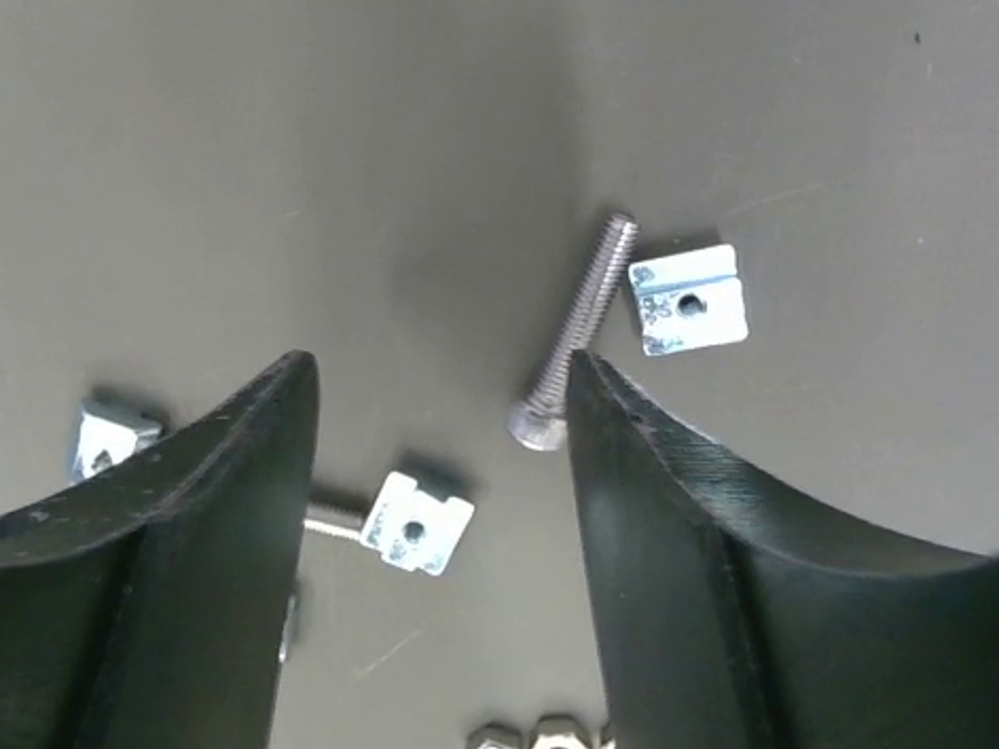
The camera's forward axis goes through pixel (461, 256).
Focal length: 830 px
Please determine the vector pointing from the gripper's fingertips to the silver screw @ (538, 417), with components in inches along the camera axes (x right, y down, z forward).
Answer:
(0.8, 0.5, 0.9)
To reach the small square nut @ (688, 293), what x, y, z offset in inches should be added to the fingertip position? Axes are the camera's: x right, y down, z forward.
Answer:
(1.8, -0.5, 0.2)
